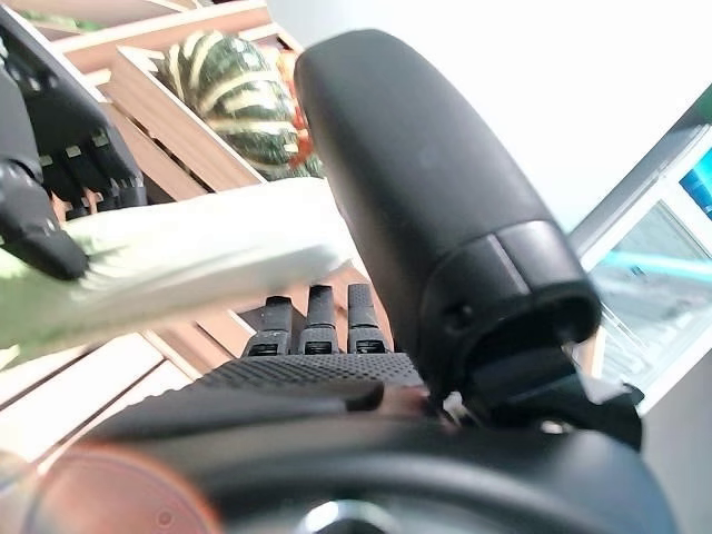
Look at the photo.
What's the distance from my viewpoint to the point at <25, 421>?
around 32 centimeters
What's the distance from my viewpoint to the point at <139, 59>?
around 36 centimeters
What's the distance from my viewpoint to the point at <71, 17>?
around 44 centimeters
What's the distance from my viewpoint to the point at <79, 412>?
around 35 centimeters
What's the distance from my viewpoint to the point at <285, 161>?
around 40 centimeters
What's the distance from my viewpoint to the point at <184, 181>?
around 39 centimeters
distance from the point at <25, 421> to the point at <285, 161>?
around 37 centimeters
